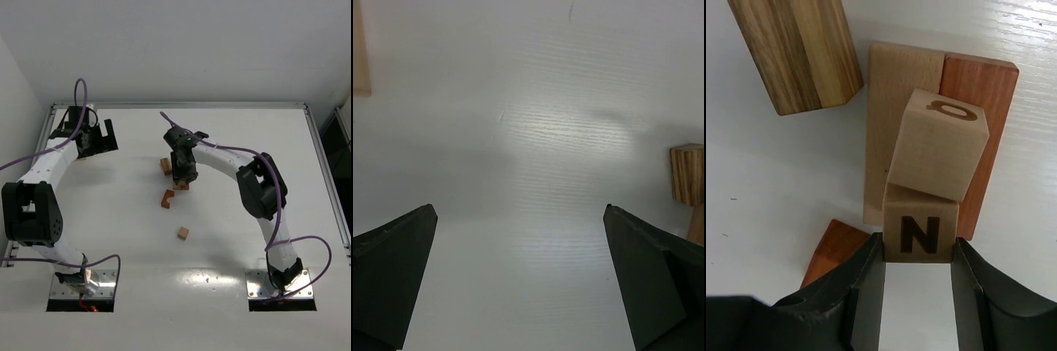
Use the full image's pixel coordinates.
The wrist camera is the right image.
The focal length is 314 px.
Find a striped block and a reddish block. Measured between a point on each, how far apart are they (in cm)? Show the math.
Striped block: pixel (797, 48), depth ≈ 10.9 cm
Reddish block: pixel (833, 251), depth ≈ 16.8 cm
Offset in the image plane ≈ 8.2 cm
Depth offset = 16.8 − 10.9 = 5.9 cm
Straight-line distance = √(offset in the image plane² + depth offset²) = √(8.2² + 5.9²) = 10.1 cm
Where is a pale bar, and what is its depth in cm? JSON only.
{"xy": [897, 88], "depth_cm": 12.8}
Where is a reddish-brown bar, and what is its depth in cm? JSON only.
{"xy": [984, 104], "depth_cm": 12.9}
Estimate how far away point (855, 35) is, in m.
0.132
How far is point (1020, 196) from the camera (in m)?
0.167
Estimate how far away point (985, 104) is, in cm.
12.9
